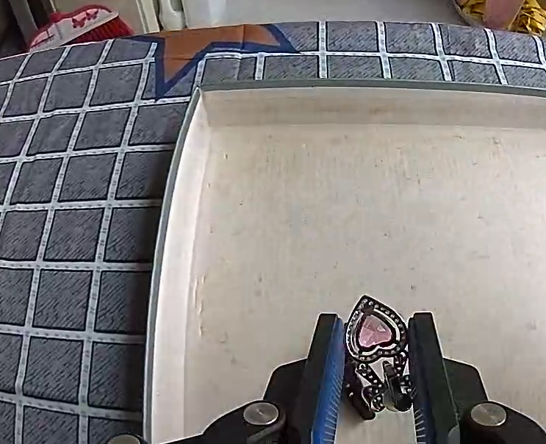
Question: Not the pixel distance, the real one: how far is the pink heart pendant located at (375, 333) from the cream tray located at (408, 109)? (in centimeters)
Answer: Looks like 16.2 cm.

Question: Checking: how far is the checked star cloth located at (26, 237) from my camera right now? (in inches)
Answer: 10.0 in.

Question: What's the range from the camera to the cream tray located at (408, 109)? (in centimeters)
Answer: Estimated at 25.3 cm.

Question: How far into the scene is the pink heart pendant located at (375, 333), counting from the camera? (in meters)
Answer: Close to 0.137 m.

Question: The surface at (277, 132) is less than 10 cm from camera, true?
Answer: no

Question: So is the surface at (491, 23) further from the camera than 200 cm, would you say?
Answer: no

